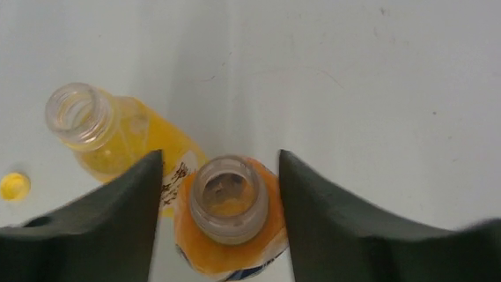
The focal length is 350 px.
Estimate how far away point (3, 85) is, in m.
0.434
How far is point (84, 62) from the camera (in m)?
0.428
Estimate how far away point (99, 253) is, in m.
0.075
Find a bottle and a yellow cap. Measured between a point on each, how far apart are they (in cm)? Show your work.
Bottle: pixel (108, 130), depth ≈ 16.1 cm
Yellow cap: pixel (14, 184), depth ≈ 37.5 cm
Gap across the image ≈ 18.8 cm
Depth gap = 37.5 − 16.1 = 21.4 cm
Straight-line distance = √(gap across the image² + depth gap²) = √(18.8² + 21.4²) = 28.5 cm
